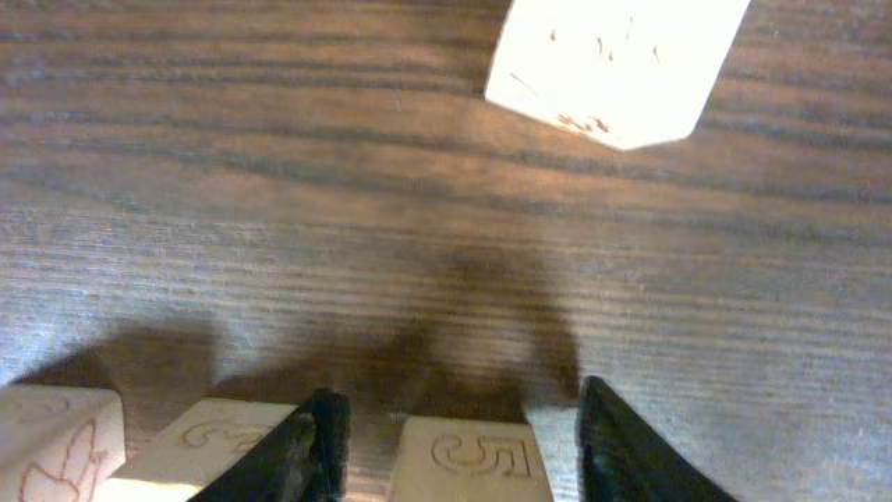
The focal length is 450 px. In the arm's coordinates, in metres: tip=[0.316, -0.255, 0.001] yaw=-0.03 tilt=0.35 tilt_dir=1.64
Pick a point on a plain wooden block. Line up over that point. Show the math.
Plain wooden block: at (468, 460)
Going straight down, the gripper lands at: (443, 393)
Offset right in the image ≈ 0.006 m
Offset up in the image ≈ -0.006 m
Image right, in the arm's axes = (cos(yaw), sin(yaw)) = (cos(-0.03), sin(-0.03)) = (1.000, -0.030)
Image up, in the arm's axes = (-sin(yaw), cos(yaw)) = (0.030, 1.000)
Move = offset right * image right + offset up * image up = 0.006 * (1.000, -0.030) + (-0.006) * (0.030, 1.000) = (0.006, -0.006) m
Goal = tip + move = (0.316, -0.255) + (0.006, -0.006) = (0.322, -0.261) m
Length of the move = sqrt(0.006^2 + (-0.006)^2) = 0.008 m
Lined up to begin with (within 0.02 m)? 0.008 < 0.02, so yes
